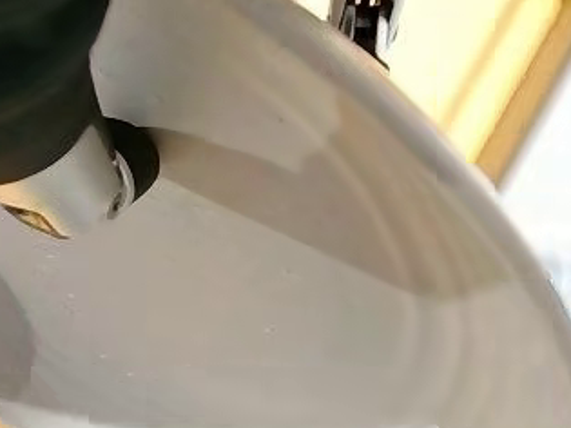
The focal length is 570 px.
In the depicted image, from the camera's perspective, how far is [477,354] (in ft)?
0.444

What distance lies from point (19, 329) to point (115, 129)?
4.49 inches

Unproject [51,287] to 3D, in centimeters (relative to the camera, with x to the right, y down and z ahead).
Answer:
(-8.1, 2.6, 18.9)

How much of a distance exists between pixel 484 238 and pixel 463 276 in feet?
0.048

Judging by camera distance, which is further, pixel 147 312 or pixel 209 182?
pixel 147 312

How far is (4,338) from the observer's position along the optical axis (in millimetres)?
200

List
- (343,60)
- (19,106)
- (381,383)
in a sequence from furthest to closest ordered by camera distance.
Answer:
(381,383) > (343,60) > (19,106)

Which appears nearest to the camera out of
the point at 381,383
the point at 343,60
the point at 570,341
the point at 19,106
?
the point at 19,106

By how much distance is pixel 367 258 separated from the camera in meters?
0.129

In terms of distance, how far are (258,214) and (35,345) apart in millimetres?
118

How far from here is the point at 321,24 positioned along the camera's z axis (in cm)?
8.3

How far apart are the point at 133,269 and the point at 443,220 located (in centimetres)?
10.2

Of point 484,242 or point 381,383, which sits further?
point 381,383

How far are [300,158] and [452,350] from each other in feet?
0.197

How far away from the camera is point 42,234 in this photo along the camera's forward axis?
17.4 cm

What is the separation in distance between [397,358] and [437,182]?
0.228 ft

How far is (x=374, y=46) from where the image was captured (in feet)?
0.464

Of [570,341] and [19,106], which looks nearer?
[19,106]

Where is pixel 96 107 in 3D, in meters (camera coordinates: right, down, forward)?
(-0.031, -0.018, 0.090)

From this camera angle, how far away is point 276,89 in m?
0.096

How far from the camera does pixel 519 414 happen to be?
0.141m

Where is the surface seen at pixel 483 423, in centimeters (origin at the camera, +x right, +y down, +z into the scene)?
(4.6, 5.0, 15.1)

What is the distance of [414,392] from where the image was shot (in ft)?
0.524
